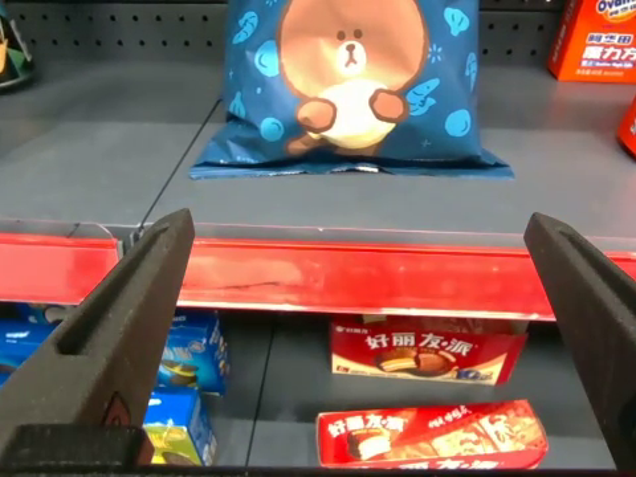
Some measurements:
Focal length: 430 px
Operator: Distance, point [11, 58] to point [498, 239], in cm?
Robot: 43.4 centimetres
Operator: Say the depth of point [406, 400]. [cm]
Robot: 60.4 centimetres
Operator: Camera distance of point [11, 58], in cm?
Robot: 39.0 centimetres
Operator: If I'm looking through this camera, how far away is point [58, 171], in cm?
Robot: 30.5 centimetres
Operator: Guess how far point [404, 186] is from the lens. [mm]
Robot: 285 millimetres
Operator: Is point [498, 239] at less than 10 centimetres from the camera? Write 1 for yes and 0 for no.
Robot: 0
